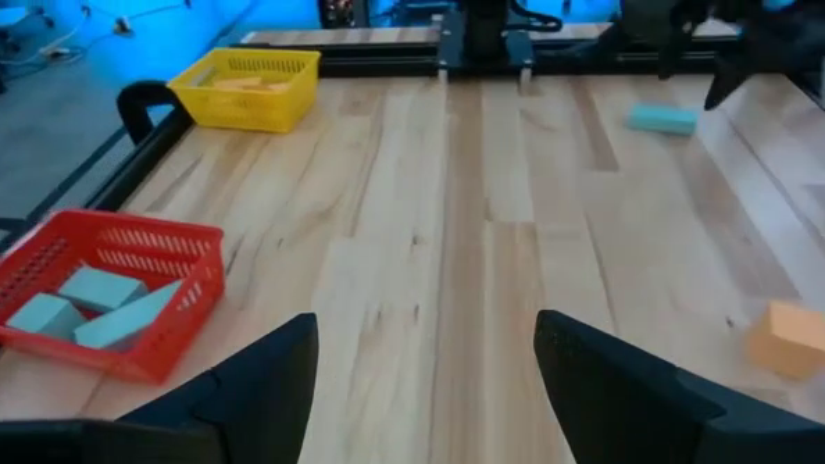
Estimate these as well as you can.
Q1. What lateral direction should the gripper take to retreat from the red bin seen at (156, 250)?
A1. right

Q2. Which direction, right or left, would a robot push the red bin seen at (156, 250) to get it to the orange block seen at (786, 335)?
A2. right

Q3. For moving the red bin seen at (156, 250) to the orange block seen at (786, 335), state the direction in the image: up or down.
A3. down

